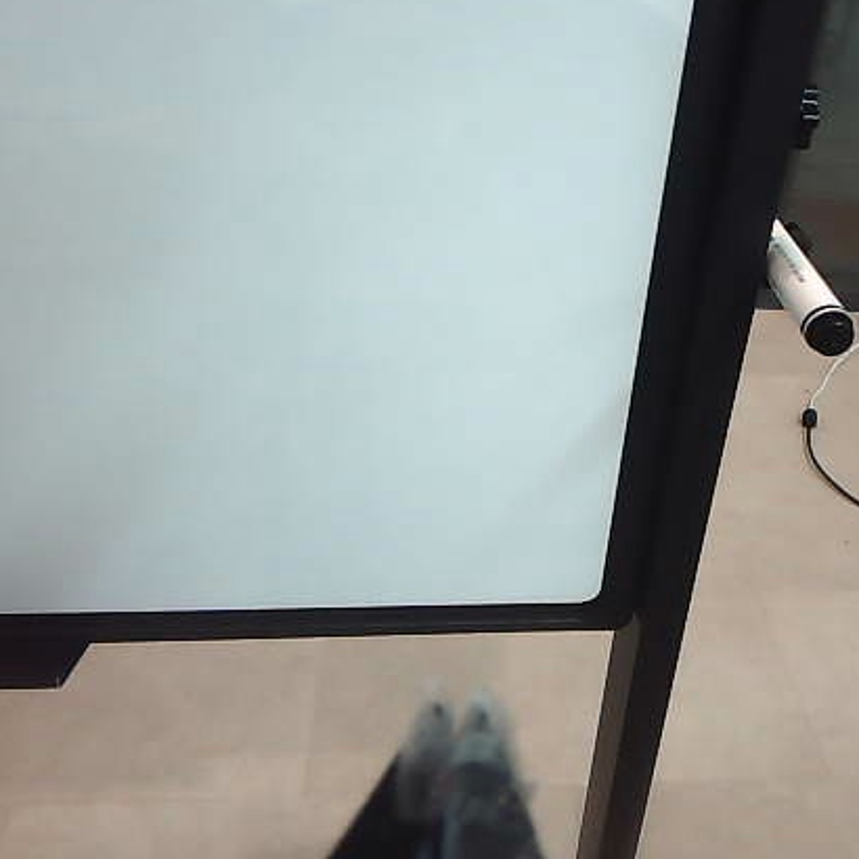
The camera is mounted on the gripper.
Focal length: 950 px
Q1. How much lateral travel brings the tool tip in line with the whiteboard seen at (258,208) (metres)? Format: JSON Positive means left.
A1. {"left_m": 0.090}

Q2. Am I to the right of the pen seen at (809,292), meaning I should slide left? Format: JSON
A2. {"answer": false}

Q3. The whiteboard seen at (258,208) is how far from the camera (metres)? Format: JSON
A3. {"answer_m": 0.314}

